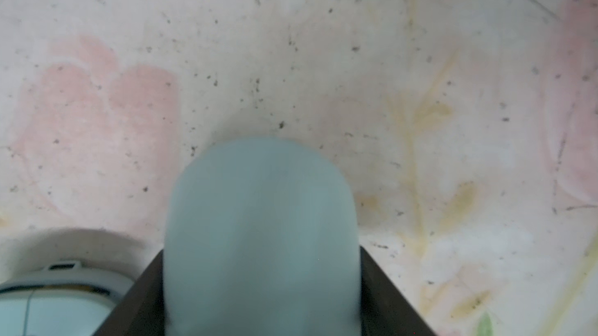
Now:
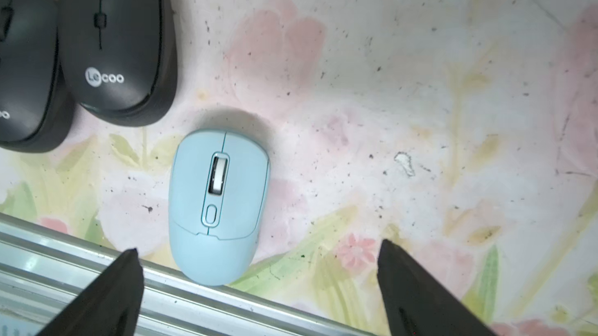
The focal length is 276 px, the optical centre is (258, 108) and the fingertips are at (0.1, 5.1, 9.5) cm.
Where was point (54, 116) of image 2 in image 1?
out of view
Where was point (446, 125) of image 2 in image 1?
[399, 183]
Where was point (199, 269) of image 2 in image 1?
out of view
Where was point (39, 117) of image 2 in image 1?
out of view
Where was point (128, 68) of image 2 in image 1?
out of view
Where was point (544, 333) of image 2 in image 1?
out of view
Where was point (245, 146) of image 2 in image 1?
[72, 307]
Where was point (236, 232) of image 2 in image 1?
out of view
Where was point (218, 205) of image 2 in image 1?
out of view
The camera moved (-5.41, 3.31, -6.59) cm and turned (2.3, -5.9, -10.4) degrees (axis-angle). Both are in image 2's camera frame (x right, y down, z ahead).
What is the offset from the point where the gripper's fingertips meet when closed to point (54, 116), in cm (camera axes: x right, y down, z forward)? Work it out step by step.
Match in image 1: out of view, so can't triangulate
Depth by eye: about 16.3 cm
Right of the camera = (x - centre x) * depth / focal length = (54 - 258) * 16.3 / 276 = -12.0 cm
Down from the camera = (y - centre y) * depth / focal length = (116 - 108) * 16.3 / 276 = 0.5 cm
From the fingertips = (right, down, depth) - fingertips = (-12.0, 0.5, 16.3) - (0.1, 5.1, 9.5) = (-12.1, -4.6, 6.8) cm
Is that point where the fingertips would close? no
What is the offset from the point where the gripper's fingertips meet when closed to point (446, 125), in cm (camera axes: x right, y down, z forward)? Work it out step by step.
Match in image 1: (399, 183)
Lens distortion: small
With the camera's turn undone = (399, 183) rotated by (-2.3, 5.9, 10.4) degrees = (421, 229)
Shift in y = 229 - 125 = 104 px
Pixels from centre = 229 - 108 = 121 px
Depth = (focal length * move down - pixels from centre * move ahead) / shift = (276 * 3.31 - 121 * (-6.59)) / 104 = (913.56 - (-797.39)) / 104 = 1710.95 / 104 = 16.5 cm
Right of the camera = (x - centre x) * depth / focal length = (446 - 258) * 16.5 / 276 = 11.2 cm
Down from the camera = (y - centre y) * depth / focal length = (125 - 108) * 16.5 / 276 = 1.0 cm
From the fingertips = (right, down, depth) - fingertips = (11.2, 1.0, 16.5) - (0.1, 5.1, 9.5) = (11.1, -4.1, 7.0) cm
Is that point where the fingertips would close? no
